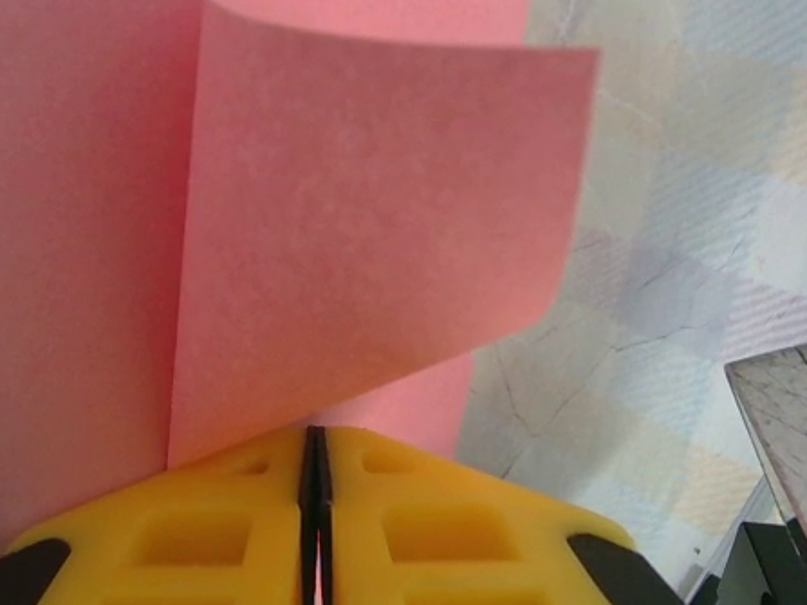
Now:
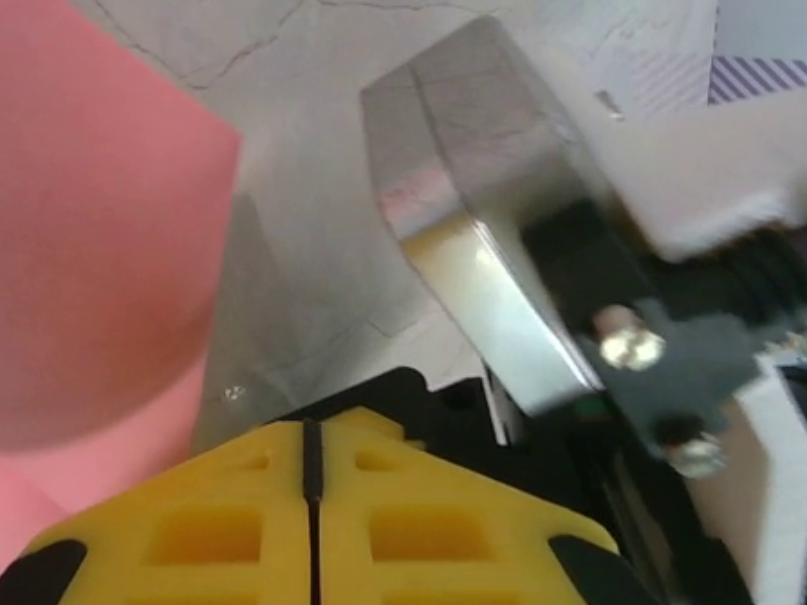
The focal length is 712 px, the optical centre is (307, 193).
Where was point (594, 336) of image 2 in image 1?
out of view
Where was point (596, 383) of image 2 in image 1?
moved
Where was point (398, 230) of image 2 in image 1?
moved
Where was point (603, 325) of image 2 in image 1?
out of view
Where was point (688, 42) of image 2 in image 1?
out of view
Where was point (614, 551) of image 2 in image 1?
on the gripper
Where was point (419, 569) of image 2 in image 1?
on the gripper
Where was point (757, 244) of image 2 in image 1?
moved
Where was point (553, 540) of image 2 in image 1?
on the gripper
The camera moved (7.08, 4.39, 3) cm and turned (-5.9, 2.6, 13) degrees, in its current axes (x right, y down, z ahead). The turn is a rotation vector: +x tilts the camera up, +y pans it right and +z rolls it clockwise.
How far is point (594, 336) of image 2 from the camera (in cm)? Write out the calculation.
In image 1: out of view, so can't triangulate
Estimated depth ~ 7.2 cm
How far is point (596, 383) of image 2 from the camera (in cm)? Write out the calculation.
In image 1: it moved, so can't triangulate
Estimated depth ~ 7.7 cm
